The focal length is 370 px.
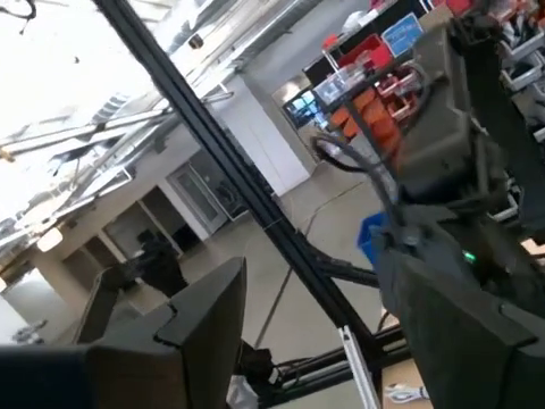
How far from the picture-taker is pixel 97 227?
5.351 m

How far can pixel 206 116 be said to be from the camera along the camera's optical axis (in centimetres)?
57.0

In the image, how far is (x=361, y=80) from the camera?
2397mm

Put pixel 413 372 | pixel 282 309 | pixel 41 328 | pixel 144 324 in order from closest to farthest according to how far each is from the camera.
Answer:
1. pixel 144 324
2. pixel 413 372
3. pixel 282 309
4. pixel 41 328

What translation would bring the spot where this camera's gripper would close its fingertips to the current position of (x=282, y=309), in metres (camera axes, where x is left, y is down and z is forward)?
(-0.073, 0.911, 3.116)

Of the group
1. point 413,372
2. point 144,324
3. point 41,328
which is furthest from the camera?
point 41,328

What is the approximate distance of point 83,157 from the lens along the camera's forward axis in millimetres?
5121

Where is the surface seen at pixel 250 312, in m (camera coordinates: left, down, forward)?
(0.216, 1.063, 3.577)

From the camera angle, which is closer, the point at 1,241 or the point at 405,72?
the point at 405,72

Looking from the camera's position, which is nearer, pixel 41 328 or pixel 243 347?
pixel 243 347

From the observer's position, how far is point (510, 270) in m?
0.243

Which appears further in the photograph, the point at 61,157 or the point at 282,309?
the point at 61,157

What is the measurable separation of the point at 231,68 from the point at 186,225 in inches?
95.53

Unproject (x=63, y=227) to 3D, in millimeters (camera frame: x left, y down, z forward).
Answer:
(3003, 334, 5273)

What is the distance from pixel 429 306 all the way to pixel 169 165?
18.404 feet

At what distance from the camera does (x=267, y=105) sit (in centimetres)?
555.7

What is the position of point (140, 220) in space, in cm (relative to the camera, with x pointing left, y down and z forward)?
(195.6, 24.4, 544.1)

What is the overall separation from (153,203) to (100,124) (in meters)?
1.509

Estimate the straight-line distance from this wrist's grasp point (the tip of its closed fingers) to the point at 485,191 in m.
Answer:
0.193

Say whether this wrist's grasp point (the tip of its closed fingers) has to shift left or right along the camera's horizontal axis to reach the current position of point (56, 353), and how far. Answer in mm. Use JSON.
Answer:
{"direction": "left", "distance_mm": 34}

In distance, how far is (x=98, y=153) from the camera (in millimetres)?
5199

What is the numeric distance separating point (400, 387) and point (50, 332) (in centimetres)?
546.8

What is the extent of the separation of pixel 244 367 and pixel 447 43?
637 mm

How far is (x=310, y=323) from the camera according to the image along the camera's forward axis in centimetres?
270.0

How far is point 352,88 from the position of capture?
2.455 meters

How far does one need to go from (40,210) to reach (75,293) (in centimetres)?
124.8

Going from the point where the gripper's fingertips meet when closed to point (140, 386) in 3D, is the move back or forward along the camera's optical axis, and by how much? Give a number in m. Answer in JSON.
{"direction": "back", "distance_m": 0.065}
